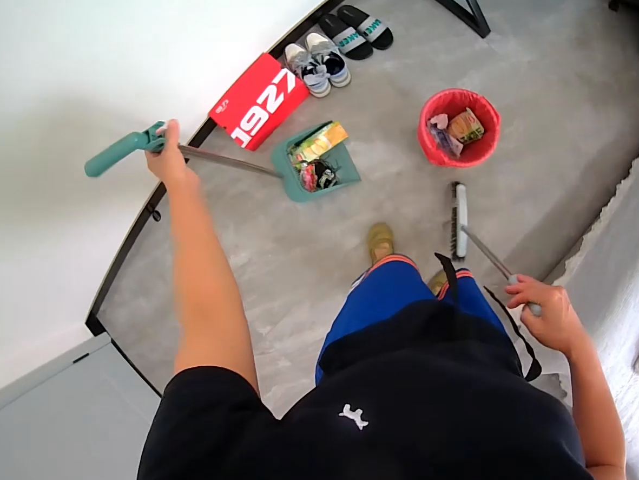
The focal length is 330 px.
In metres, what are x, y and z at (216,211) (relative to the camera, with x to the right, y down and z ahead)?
(-0.456, -0.127, 1.417)

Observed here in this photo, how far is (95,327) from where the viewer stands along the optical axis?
157.2cm

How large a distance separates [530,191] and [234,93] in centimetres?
126.7

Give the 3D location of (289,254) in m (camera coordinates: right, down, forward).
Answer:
(-0.125, 0.058, 1.359)

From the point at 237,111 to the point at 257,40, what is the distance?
32.8cm

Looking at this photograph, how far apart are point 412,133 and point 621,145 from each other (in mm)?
1059

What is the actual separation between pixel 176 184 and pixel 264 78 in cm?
92.3

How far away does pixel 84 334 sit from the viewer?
1.533 m

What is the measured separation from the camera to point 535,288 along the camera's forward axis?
1.221ft

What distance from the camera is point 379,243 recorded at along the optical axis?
1262 millimetres

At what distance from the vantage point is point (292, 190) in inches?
49.81

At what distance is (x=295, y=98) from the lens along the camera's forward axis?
120.6cm

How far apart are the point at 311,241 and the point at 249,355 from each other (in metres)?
0.999

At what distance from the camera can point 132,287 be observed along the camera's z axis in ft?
4.871

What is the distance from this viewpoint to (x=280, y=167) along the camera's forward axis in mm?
1186

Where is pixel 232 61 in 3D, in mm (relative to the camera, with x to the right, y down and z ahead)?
(-375, -740, 1203)

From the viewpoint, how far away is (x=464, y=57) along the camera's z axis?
1116 millimetres
